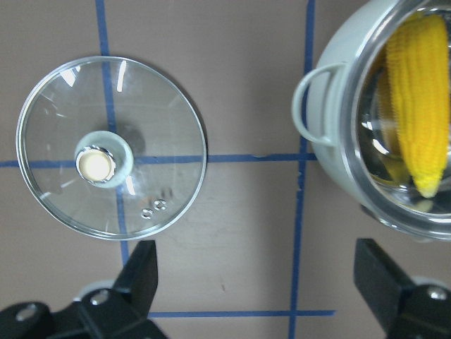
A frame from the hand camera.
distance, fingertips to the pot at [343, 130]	16 cm
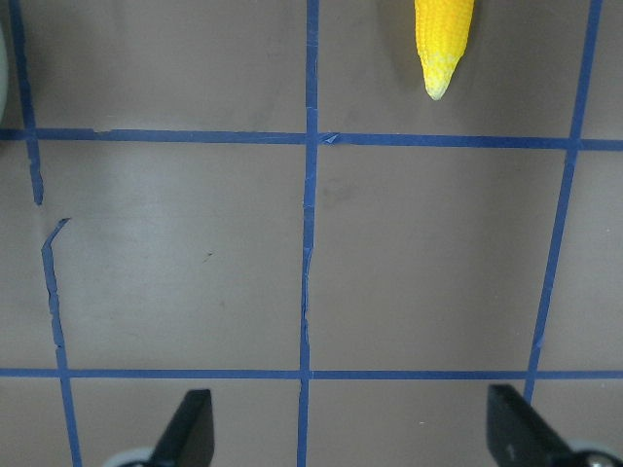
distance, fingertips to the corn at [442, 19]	29 cm
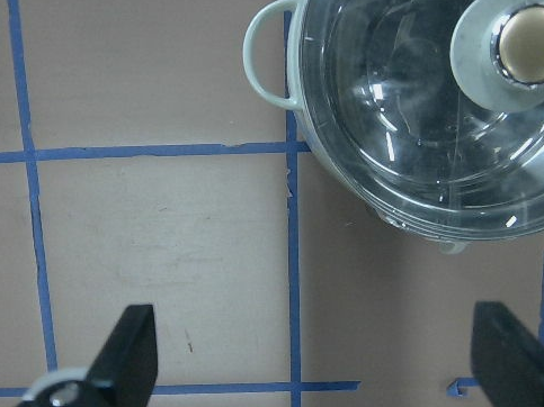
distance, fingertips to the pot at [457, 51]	20 cm
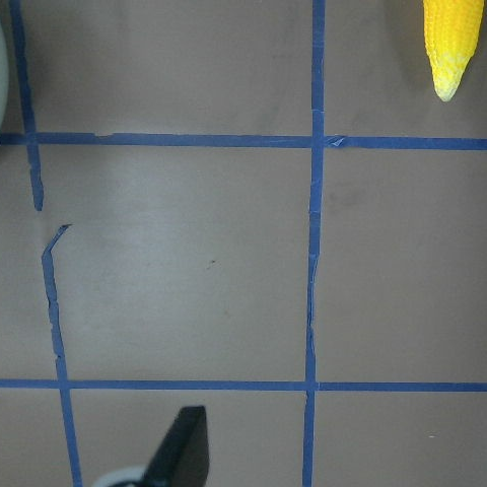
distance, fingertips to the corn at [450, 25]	30 cm
